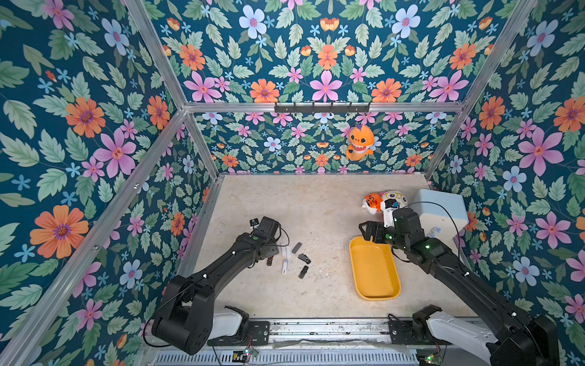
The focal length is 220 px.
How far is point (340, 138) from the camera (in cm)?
109.9
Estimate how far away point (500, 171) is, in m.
0.805
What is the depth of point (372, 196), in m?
1.038
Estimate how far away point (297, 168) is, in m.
1.241
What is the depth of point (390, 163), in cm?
121.9
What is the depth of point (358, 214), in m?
1.058
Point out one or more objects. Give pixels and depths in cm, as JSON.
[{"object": "orange dinosaur plush toy", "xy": [361, 140], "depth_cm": 98.1}]
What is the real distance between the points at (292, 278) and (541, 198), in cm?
84.7
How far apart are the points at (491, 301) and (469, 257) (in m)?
0.611
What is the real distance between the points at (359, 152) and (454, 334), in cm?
74.6
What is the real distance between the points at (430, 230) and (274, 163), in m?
0.815
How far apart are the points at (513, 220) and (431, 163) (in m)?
0.494
